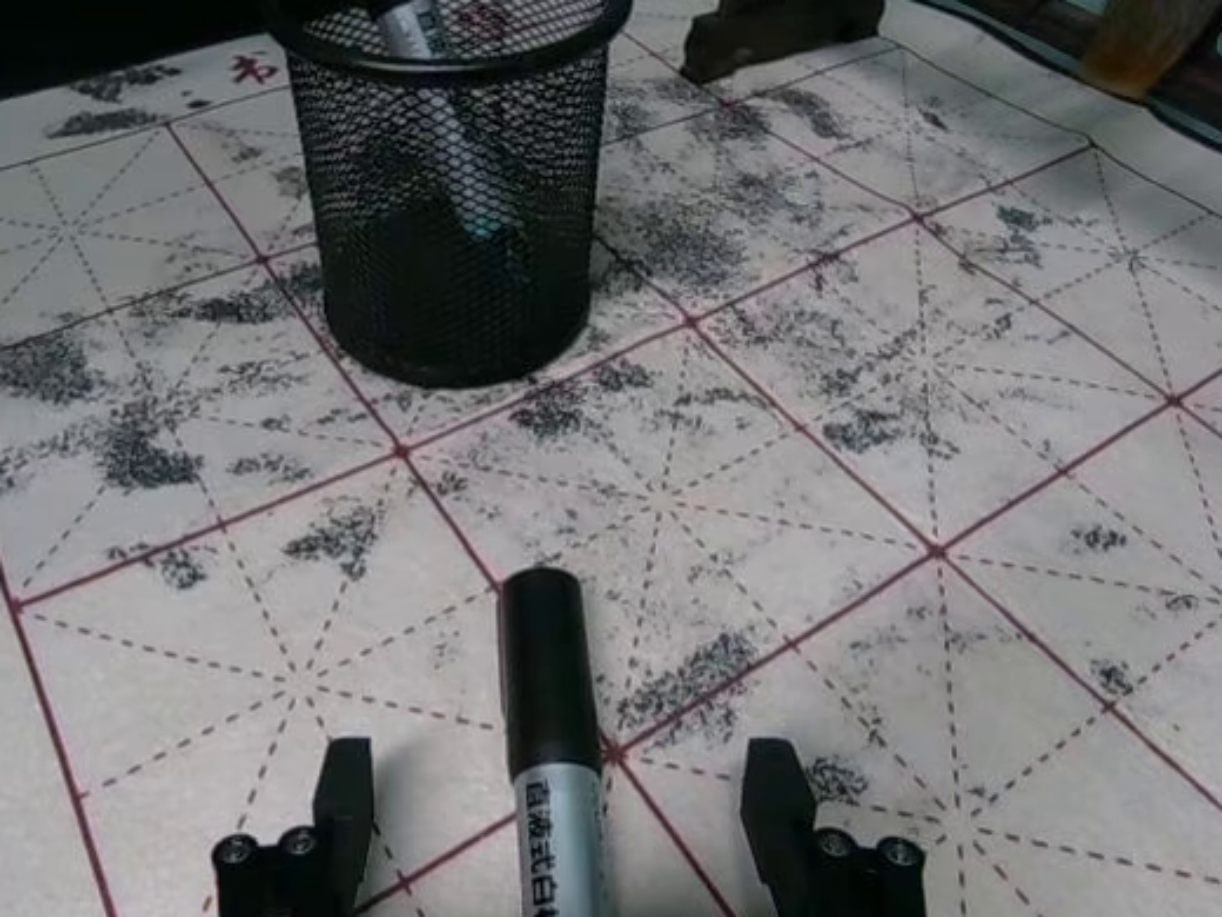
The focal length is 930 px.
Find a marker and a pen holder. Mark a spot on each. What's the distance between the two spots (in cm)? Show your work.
Marker: pixel (546, 652), depth ≈ 19.3 cm
Pen holder: pixel (457, 163), depth ≈ 21.4 cm
Gap across the image ≈ 11.1 cm
Depth gap = 21.4 - 19.3 = 2.1 cm
Straight-line distance = √(gap across the image² + depth gap²) = √(11.1² + 2.1²) = 11.3 cm
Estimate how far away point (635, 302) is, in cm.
29.1
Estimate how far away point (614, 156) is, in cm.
34.6
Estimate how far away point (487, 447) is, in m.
0.25
